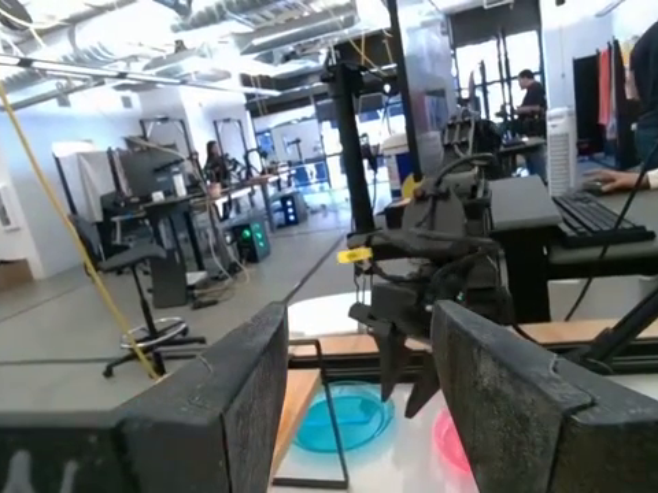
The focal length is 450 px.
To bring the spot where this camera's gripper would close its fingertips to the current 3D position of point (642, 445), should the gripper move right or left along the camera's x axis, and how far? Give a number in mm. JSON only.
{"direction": "right", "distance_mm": 25}

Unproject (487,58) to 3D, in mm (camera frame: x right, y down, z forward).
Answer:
(1738, -2072, 4902)

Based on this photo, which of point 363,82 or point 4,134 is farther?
point 4,134

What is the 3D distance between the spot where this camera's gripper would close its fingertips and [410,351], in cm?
40.9

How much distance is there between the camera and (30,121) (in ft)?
16.90

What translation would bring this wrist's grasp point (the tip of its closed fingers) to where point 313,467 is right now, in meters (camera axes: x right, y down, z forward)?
(-0.027, 0.251, 0.428)

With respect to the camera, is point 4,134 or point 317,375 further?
point 4,134

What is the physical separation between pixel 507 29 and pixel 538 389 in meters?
5.67

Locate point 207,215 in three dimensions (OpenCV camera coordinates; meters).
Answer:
(-1.242, -0.314, 4.513)

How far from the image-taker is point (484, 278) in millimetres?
600

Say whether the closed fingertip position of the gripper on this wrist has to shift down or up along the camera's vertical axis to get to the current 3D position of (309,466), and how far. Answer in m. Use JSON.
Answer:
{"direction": "down", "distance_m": 0.251}

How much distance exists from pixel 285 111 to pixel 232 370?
5.46 meters

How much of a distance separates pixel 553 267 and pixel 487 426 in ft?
3.06

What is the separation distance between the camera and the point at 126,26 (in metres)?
4.17

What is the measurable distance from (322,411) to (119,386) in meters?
2.37

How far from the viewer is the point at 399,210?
1.08m

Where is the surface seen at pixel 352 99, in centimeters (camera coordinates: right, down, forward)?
(5.7, -35.8, 108.0)

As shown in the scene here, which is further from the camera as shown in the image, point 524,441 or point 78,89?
point 78,89

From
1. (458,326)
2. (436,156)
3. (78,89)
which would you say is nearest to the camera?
(458,326)

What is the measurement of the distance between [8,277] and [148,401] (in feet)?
21.27

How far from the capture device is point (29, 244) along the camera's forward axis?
5273mm

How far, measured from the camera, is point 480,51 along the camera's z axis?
4.89 meters

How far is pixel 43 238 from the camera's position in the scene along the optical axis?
17.570ft

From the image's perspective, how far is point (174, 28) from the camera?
4206 mm

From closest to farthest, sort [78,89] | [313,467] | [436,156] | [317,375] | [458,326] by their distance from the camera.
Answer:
[458,326], [317,375], [313,467], [436,156], [78,89]

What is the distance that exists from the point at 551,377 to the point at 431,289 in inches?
14.74

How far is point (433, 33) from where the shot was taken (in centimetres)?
117.3
